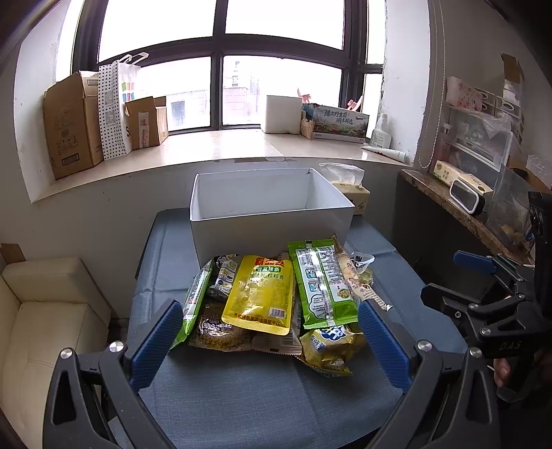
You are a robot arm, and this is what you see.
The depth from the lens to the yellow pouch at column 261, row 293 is 28.4 centimeters.
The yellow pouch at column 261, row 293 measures 8.7 centimeters across.
